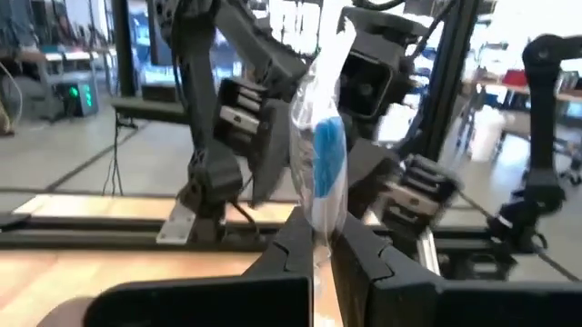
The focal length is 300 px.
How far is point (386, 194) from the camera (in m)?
0.210
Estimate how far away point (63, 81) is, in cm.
390.3
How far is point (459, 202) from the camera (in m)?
2.702
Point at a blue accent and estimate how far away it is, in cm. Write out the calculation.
Position in the image: (330, 133)
Endpoints: (330, 119), (330, 192)
Span in the image = 192 - 119 = 73 px
Physical span ≈ 2.0 cm
Distance = focal length × physical span / span in the image = 300 × 2.0 / 73 = 8.2 cm
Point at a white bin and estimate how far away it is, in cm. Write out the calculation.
Position in the image: (489, 119)
Endpoints: (483, 161), (491, 109)
Span in the image = √((491 - 483)² + (161 - 109)²) = 53 px
Physical span ≈ 66.2 cm
Distance = focal length × physical span / span in the image = 300 × 66.2 / 53 = 374.7 cm
